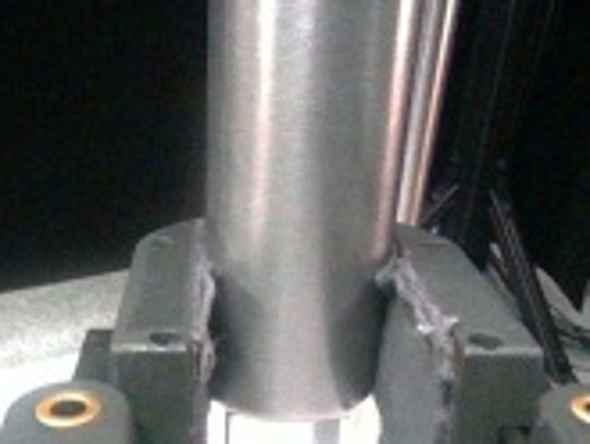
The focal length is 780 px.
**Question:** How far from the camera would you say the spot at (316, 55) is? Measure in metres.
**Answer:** 0.081

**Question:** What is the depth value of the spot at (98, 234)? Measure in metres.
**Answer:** 1.452

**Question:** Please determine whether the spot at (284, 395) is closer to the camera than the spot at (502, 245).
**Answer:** yes

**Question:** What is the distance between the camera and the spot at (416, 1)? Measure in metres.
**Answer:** 0.084

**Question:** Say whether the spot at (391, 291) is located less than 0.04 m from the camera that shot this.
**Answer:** no

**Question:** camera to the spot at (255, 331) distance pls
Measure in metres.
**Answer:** 0.092

